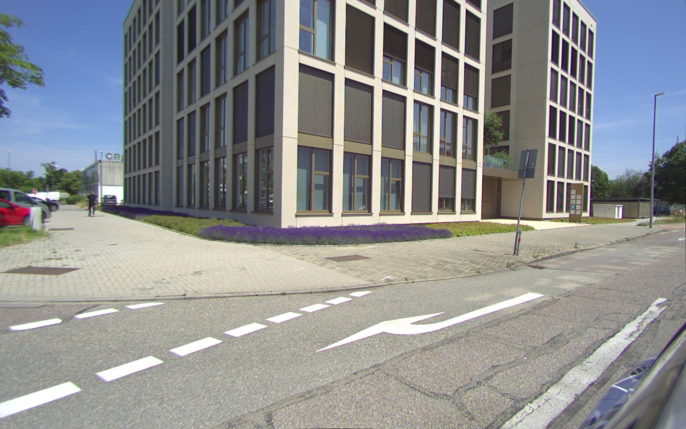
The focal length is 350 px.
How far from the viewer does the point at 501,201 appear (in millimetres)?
36963

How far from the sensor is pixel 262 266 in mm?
8553

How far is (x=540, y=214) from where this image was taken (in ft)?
112

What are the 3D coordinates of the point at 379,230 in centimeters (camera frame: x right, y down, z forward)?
(178, 83, 1521)

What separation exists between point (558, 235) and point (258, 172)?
16225mm

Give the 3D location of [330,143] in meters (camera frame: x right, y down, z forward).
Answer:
(-0.40, -3.07, 17.02)

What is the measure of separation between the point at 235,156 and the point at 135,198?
1030 inches

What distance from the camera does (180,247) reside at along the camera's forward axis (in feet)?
35.7

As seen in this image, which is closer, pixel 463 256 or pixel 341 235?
pixel 463 256

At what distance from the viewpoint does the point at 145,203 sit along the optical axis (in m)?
35.9

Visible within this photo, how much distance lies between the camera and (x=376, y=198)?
19.1m

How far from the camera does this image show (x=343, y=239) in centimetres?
1259

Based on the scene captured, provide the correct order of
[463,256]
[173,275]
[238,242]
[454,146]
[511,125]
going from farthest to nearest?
[511,125]
[454,146]
[238,242]
[463,256]
[173,275]

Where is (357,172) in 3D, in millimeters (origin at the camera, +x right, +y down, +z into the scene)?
(1037, -1964, 18977)

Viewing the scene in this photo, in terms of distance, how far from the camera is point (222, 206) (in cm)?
2091

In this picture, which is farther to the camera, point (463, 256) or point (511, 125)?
point (511, 125)

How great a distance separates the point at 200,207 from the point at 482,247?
710 inches

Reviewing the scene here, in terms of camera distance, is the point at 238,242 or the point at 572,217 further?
the point at 572,217

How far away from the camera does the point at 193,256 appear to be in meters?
9.54

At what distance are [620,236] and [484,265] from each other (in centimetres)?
1448

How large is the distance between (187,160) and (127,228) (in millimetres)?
10258

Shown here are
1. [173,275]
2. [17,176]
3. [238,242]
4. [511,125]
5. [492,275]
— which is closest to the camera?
[173,275]

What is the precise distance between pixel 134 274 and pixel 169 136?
2746 centimetres
